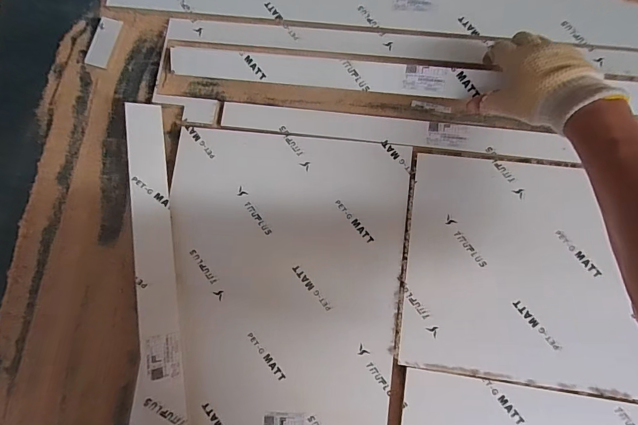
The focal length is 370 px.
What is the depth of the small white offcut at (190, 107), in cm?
57.3
